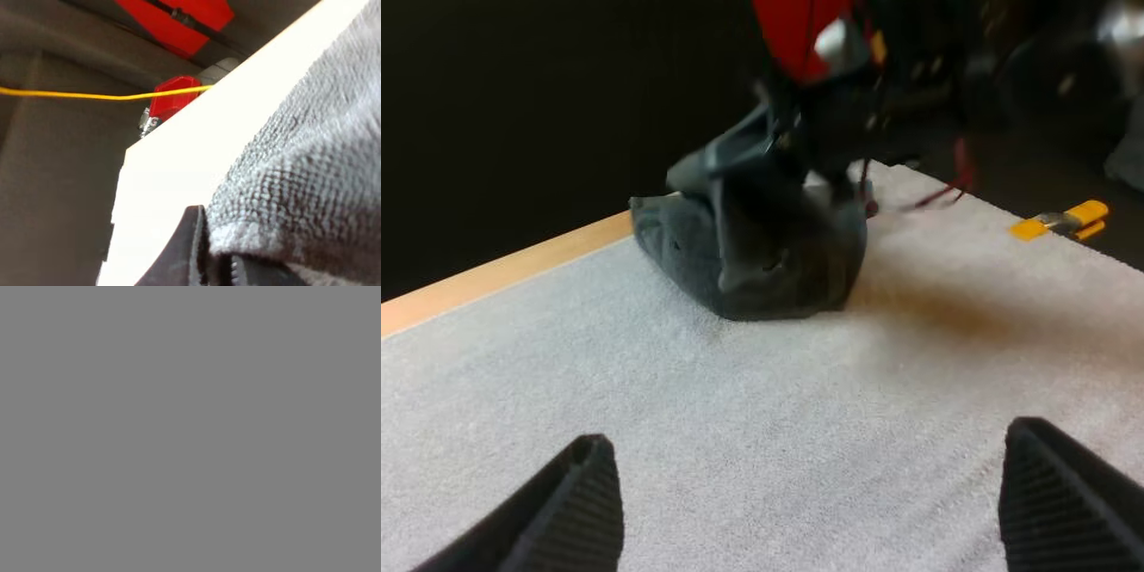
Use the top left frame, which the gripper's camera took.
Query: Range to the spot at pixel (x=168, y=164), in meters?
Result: 0.550m
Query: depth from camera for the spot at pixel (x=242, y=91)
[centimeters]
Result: 44.1cm
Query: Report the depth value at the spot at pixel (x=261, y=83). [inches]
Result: 16.3in
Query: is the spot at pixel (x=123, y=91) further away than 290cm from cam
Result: no
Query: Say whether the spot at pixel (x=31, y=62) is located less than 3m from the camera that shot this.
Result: yes
